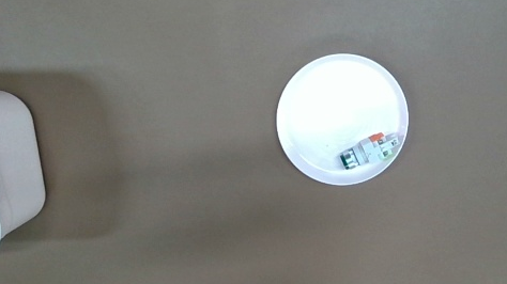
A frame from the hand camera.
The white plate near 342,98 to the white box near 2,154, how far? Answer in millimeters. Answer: Approximately 448 mm.
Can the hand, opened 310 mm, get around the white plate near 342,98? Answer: Yes.
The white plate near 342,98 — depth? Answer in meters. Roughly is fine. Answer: Approximately 0.59 m.
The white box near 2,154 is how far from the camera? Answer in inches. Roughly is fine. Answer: Approximately 20 in.
